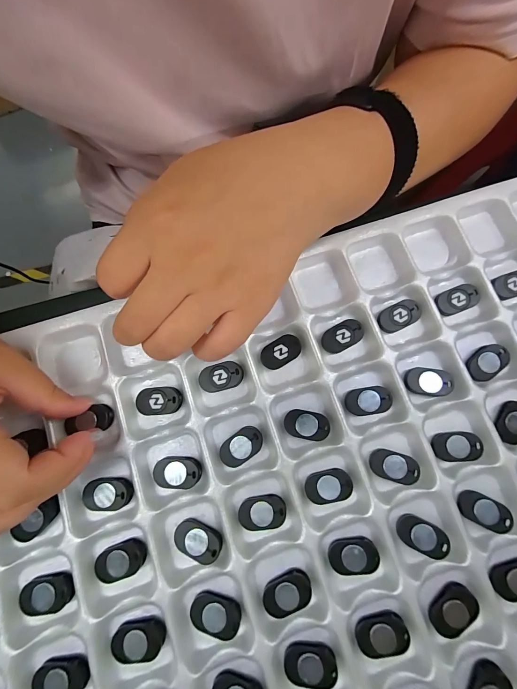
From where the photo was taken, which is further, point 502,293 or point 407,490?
point 502,293

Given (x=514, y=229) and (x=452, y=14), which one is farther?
(x=514, y=229)

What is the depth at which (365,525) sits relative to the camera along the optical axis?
0.205 m

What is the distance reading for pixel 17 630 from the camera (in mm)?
181

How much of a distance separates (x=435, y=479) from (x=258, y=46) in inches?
10.77

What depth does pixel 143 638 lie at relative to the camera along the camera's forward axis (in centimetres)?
18.3

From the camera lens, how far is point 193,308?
0.495 feet

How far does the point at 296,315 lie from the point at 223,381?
0.067 metres

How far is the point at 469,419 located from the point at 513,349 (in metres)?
0.058

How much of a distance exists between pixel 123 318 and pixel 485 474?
24.0cm

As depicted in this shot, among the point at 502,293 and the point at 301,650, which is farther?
the point at 502,293

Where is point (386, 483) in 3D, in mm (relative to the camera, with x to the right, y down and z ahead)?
(81, 88, 209)

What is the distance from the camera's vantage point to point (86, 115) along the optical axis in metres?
0.198

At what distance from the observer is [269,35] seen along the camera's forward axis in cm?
16.6

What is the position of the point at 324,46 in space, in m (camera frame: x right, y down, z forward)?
(0.037, -0.171, 0.176)

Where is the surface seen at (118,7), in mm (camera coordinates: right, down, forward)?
(-70, -167, 148)

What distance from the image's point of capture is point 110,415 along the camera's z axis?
0.208 meters

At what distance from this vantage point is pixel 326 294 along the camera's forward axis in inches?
9.28

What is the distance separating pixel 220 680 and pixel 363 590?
93mm

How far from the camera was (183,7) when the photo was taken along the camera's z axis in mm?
152

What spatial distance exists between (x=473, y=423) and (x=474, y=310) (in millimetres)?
81
